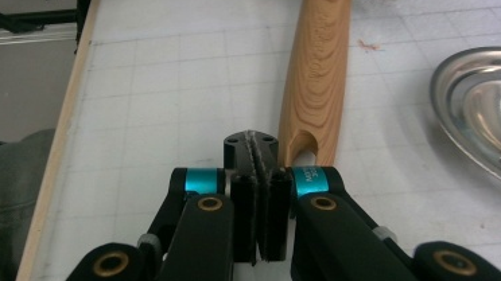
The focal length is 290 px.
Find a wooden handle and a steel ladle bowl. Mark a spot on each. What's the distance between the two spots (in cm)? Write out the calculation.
Wooden handle: at (311, 106), depth ≈ 10.7 cm
Steel ladle bowl: at (466, 85), depth ≈ 11.8 cm
Gap across the image ≈ 6.8 cm
Depth gap = 11.8 − 10.7 = 1.1 cm
Total distance = √(gap across the image² + depth gap²) = √(6.8² + 1.1²) = 6.9 cm
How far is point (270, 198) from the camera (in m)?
0.07
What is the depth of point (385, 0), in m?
0.17
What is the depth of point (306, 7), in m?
0.13
